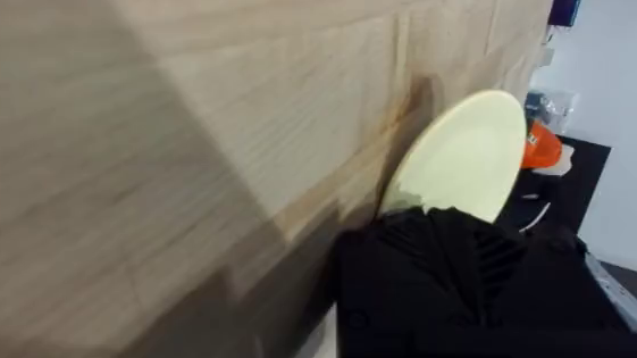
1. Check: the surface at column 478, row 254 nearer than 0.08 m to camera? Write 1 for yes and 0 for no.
0
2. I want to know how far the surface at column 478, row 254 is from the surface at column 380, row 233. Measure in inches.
Roughly 1.5 in.
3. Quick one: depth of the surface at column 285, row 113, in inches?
About 3.9 in from the camera.
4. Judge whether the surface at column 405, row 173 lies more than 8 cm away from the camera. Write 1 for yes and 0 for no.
1
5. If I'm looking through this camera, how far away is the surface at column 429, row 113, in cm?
Roughly 23.3 cm from the viewpoint.
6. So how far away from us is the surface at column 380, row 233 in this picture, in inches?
Looks like 6.6 in.
